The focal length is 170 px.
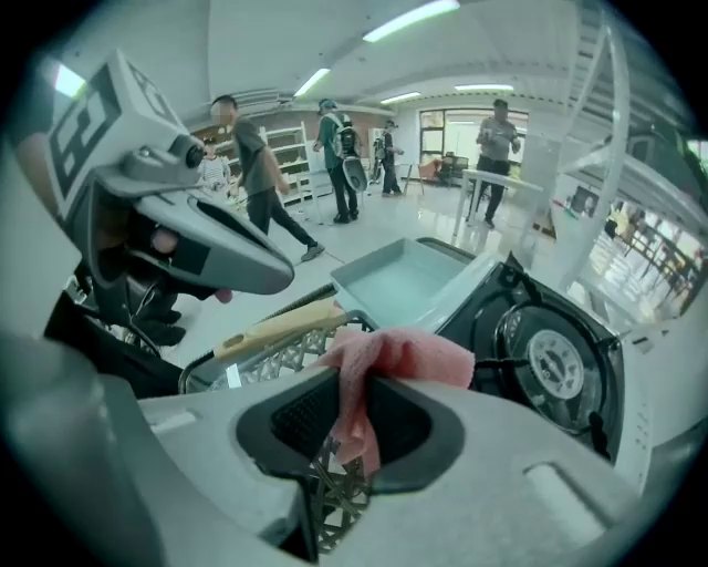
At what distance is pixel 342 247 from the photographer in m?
1.917

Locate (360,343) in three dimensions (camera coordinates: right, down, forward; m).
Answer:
(0.002, 0.036, 0.099)

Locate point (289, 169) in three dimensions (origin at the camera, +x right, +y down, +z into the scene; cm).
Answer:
(-163.1, -278.1, 339.6)

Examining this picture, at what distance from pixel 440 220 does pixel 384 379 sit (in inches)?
105.89

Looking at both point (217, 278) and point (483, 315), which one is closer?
point (217, 278)

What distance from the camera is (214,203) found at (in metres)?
0.094

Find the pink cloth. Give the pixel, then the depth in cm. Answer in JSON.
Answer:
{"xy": [404, 358], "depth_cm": 9.0}

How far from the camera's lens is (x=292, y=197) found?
3.701 meters

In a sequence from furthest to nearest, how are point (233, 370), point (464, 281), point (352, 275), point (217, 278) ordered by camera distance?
point (352, 275)
point (233, 370)
point (464, 281)
point (217, 278)

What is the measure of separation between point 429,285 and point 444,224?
2.347 metres

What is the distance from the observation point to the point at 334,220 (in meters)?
2.477

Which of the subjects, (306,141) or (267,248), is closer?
(267,248)

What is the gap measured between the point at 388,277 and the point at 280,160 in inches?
180.57

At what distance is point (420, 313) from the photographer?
0.505ft

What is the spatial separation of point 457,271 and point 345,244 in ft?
5.886

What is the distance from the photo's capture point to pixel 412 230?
2.067 meters

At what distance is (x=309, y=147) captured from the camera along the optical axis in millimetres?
3340

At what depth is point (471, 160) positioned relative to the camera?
10.382 ft
